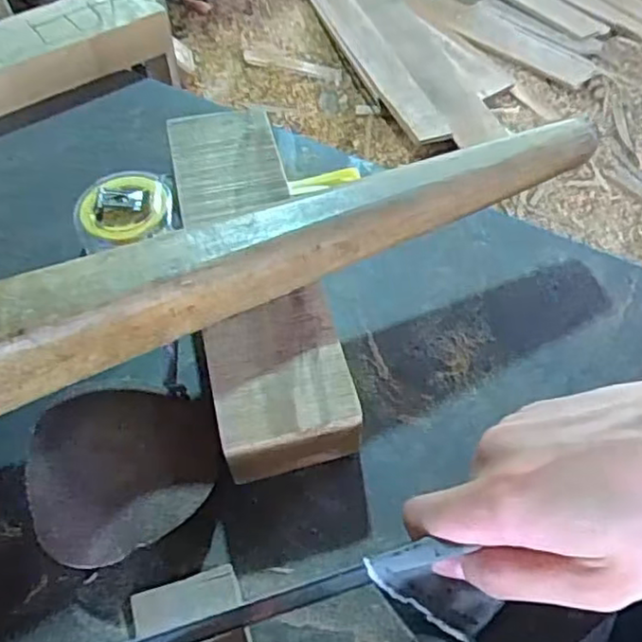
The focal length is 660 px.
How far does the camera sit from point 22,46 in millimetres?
511

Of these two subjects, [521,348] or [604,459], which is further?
[521,348]

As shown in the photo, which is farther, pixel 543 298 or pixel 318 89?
pixel 318 89

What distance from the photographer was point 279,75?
1.804 meters

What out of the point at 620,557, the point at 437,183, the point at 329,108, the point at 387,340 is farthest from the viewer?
the point at 329,108

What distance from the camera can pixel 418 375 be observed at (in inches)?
14.30

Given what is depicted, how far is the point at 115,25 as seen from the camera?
528 millimetres

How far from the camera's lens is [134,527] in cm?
29.4

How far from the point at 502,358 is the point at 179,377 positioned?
178 mm

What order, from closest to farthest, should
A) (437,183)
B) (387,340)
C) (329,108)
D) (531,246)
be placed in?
(437,183) < (387,340) < (531,246) < (329,108)

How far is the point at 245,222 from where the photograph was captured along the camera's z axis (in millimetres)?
321

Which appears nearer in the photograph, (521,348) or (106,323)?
(106,323)

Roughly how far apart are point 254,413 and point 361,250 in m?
0.101

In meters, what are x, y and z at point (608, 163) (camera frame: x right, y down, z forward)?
(0.699, -0.383, 1.610)

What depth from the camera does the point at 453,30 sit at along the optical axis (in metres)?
1.947

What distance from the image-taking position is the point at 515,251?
415 mm

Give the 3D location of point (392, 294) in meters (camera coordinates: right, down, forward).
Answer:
(0.043, -0.016, 0.397)

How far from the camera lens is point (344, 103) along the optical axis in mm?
1786

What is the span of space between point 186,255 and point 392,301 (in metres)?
0.136

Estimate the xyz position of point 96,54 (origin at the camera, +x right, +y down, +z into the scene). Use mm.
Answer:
(-182, -215, 535)

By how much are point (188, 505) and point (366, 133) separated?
153.6 centimetres

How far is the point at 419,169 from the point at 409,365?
0.106 metres
